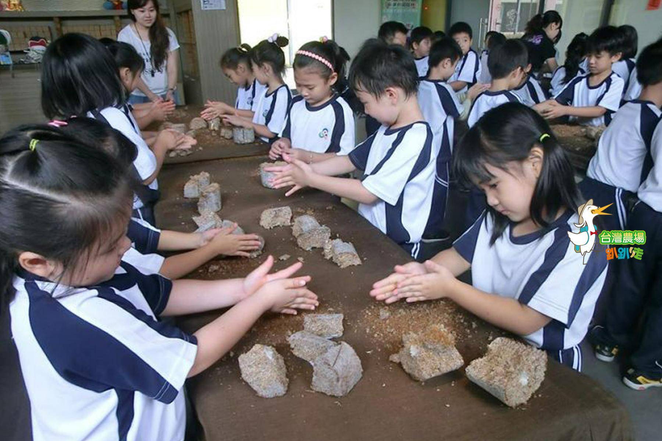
> farther from camera: the girl with pink headband at (317, 106) or the girl with short bob haircut at (515, 239)? Answer in a sentence.
Out of the girl with pink headband at (317, 106) and the girl with short bob haircut at (515, 239), the one further from the camera is the girl with pink headband.
> What's the camera depth reading for the white and navy polo shirt at (537, 276) (m)? No need to be exact. Answer in a sentence.
Looking through the camera, the white and navy polo shirt at (537, 276) is about 1.2 meters away.
> Between the girl with pink headband at (317, 106) and the boy with short black hair at (381, 151), what's the distance (m)? No need to be exact. Answer in a sentence.
The girl with pink headband at (317, 106) and the boy with short black hair at (381, 151) are 0.6 meters apart.
> Depth-wise, the spot at pixel (509, 265) or the boy with short black hair at (381, 151): which comes first? Answer in a sentence.
Comparing the spot at pixel (509, 265) and the boy with short black hair at (381, 151), the smaller distance from the camera belongs to the spot at pixel (509, 265).
